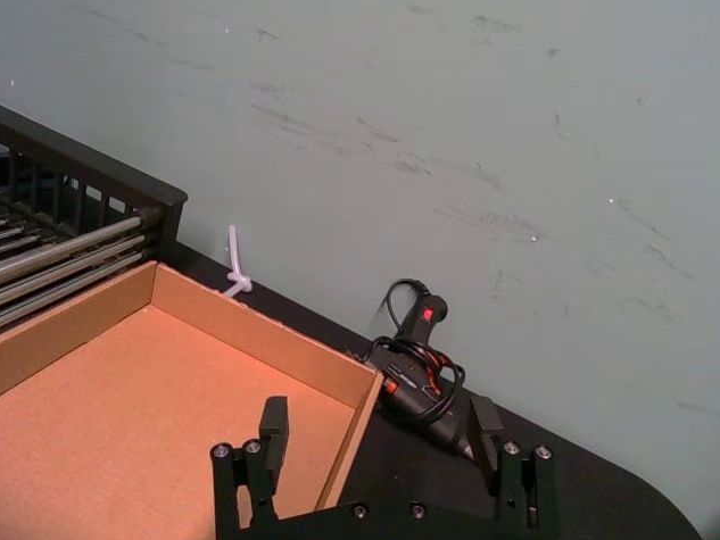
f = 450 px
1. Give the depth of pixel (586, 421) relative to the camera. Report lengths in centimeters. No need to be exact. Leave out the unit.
40
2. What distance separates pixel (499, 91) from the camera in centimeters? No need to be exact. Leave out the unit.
33
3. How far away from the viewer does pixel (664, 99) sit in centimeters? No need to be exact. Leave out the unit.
30
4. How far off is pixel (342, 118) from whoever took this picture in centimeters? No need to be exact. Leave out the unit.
38
